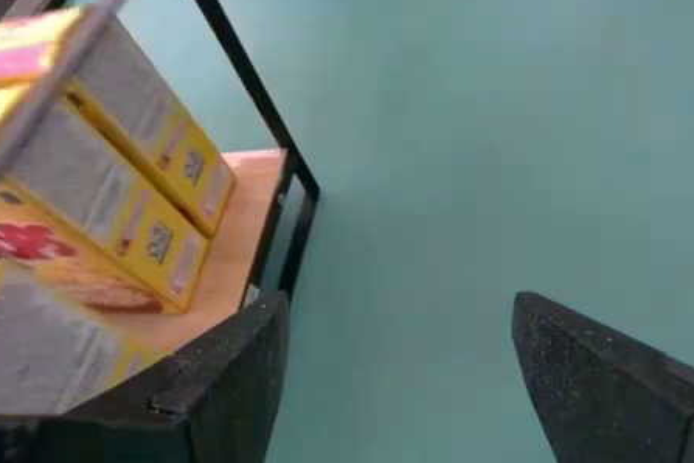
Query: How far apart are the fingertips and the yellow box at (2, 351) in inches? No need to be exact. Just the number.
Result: 4
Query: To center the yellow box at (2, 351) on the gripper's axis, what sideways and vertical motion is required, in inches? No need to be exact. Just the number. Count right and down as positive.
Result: -4, 1
